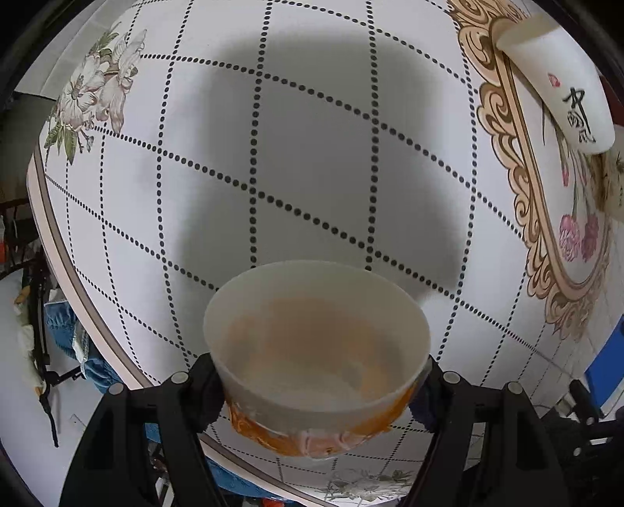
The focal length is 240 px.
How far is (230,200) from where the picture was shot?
0.496 ft

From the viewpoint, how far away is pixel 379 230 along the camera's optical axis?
0.153 m

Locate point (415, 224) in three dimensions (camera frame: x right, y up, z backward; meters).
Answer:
(0.069, 0.027, -0.150)

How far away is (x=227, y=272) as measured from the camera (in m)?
0.166

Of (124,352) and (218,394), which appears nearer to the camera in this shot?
(218,394)

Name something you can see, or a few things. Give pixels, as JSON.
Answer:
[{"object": "orange printed band", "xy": [279, 443]}]

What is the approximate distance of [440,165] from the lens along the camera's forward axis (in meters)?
0.139

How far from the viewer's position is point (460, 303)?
0.167 meters

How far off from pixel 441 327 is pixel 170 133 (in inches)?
10.50

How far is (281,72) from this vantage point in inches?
4.85

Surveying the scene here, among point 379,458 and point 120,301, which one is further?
point 379,458

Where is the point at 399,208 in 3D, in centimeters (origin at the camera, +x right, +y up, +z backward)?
(5.6, 3.7, -14.8)

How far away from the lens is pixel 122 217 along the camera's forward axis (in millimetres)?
156

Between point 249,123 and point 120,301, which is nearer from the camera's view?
point 249,123

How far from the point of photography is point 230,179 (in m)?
0.147

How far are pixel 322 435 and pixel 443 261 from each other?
144 millimetres

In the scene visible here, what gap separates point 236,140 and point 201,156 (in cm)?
2.9

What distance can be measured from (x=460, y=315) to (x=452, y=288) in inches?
1.16
